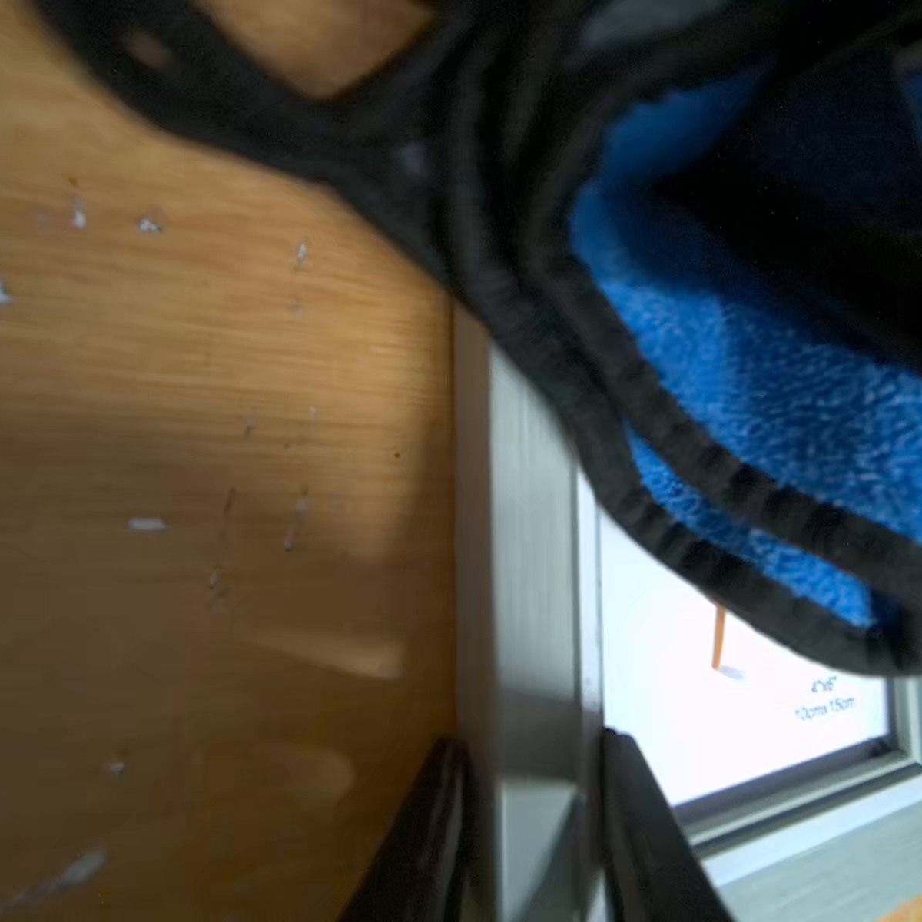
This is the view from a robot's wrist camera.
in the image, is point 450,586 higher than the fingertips Yes.
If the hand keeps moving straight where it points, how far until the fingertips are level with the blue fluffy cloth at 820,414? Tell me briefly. About 19 mm along the axis.
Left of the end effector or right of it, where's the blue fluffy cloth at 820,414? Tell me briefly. My answer: right.
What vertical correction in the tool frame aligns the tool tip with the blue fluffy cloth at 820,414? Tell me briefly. Just 56 mm up.
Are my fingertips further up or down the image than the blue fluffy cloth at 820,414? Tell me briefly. In the image, the fingertips appear further down.
